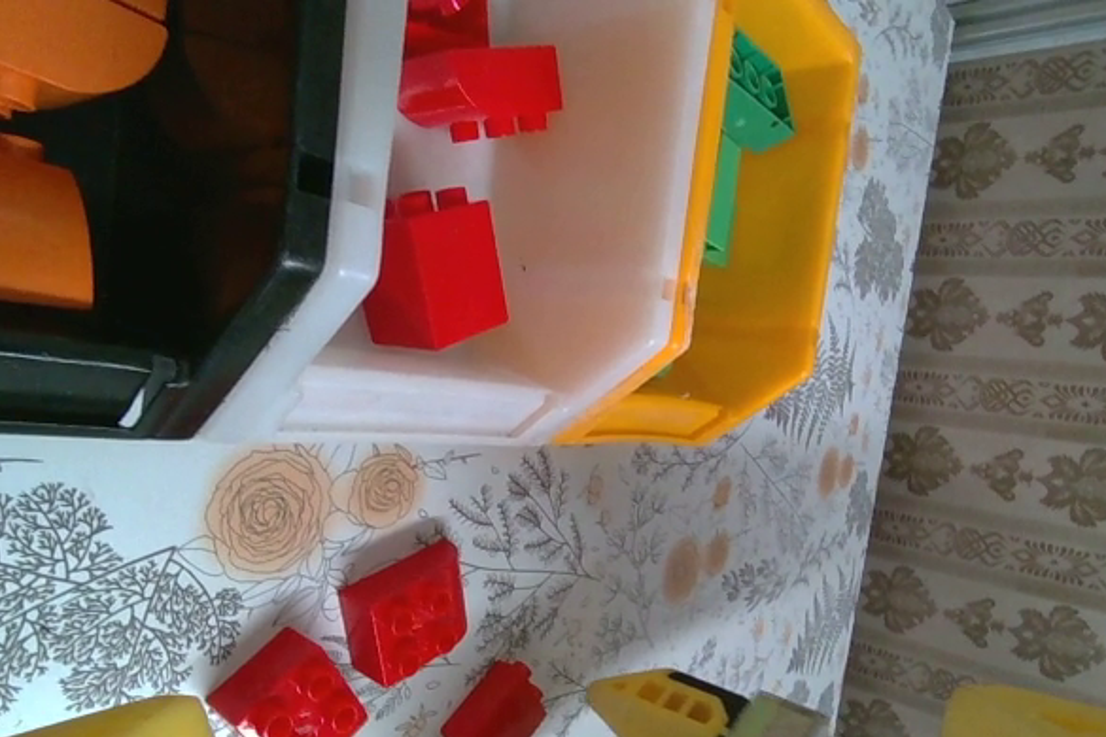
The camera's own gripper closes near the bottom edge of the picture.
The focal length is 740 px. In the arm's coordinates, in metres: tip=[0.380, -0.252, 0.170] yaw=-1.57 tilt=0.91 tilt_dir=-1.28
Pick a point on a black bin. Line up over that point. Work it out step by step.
Black bin: pixel (254, 227)
Spot straight below the gripper: (113, 514)
Gap right in the image ≈ 0.008 m
Gap up in the image ≈ 0.066 m
Image right, in the arm's axes = (cos(yaw), sin(yaw)) = (cos(-1.57), sin(-1.57)) = (0.001, -1.000)
Image up, in the arm's axes = (-sin(yaw), cos(yaw)) = (1.000, 0.001)
Move = gap right × image right + gap up × image up = 0.008 × (0.001, -1.000) + 0.066 × (1.000, 0.001) = (0.066, -0.008) m
Goal = tip + move = (0.380, -0.252) + (0.066, -0.008) = (0.446, -0.260) m
Distance to move = √(0.066² + (-0.008)²) = 0.066 m
Lined up before moving (within 0.02 m)? 0.066 ≥ 0.02, so no
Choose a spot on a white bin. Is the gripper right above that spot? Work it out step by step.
White bin: pixel (592, 246)
Spot straight below the gripper: (113, 514)
Gap right in the image ≈ 0.130 m
Gap up in the image ≈ 0.067 m
Image right, in the arm's axes = (cos(yaw), sin(yaw)) = (cos(-1.57), sin(-1.57)) = (0.001, -1.000)
Image up, in the arm's axes = (-sin(yaw), cos(yaw)) = (1.000, 0.001)
Move = gap right × image right + gap up × image up = 0.130 × (0.001, -1.000) + 0.067 × (1.000, 0.001) = (0.067, -0.130) m
Goal = tip + move = (0.380, -0.252) + (0.067, -0.130) = (0.447, -0.382) m
Distance to move = √(0.067² + (-0.130)²) = 0.146 m
Lined up (within 0.02 m)? 0.146 ≥ 0.02, so no
